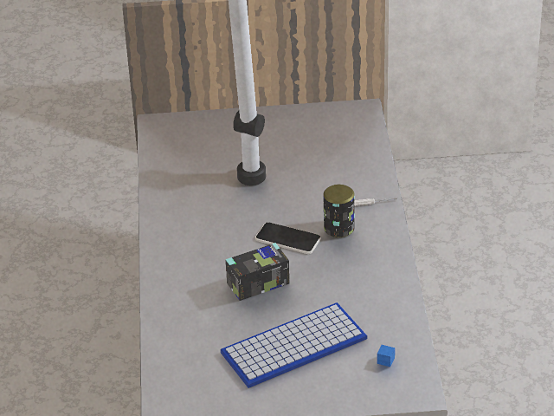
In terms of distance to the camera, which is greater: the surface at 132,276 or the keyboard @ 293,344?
the surface at 132,276
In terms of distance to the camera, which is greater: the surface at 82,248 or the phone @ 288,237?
the surface at 82,248
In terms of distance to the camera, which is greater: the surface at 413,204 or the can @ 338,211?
the surface at 413,204
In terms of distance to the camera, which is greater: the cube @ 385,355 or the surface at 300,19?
the surface at 300,19
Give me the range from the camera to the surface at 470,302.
4.75 meters
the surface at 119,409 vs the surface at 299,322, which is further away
the surface at 119,409
